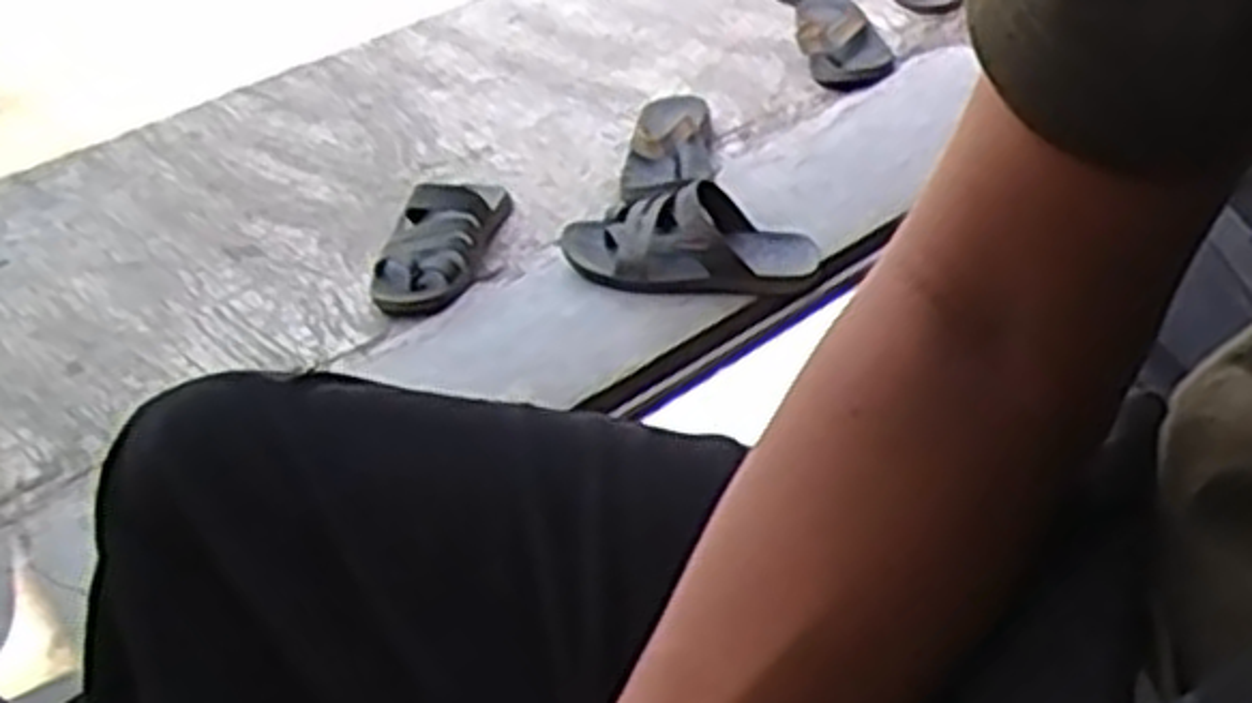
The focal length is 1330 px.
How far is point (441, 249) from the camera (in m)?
1.434
